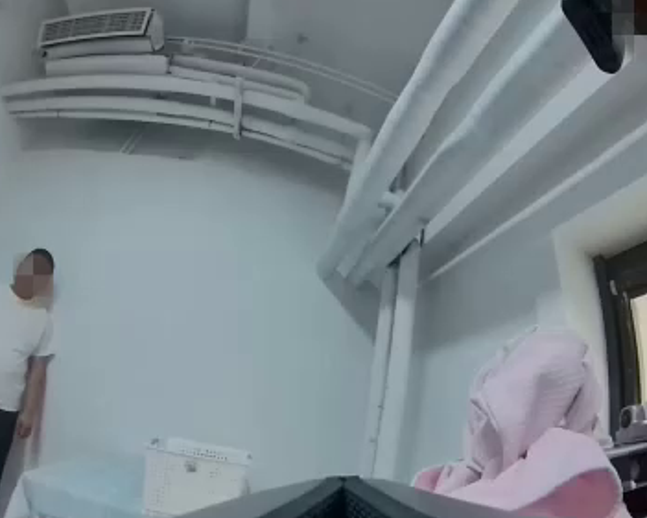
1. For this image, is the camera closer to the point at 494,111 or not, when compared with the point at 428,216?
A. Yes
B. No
A.
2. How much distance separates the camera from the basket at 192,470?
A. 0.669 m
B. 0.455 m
A.
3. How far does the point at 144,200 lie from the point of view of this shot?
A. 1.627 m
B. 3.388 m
A.
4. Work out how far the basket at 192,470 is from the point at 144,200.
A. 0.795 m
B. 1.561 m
B.
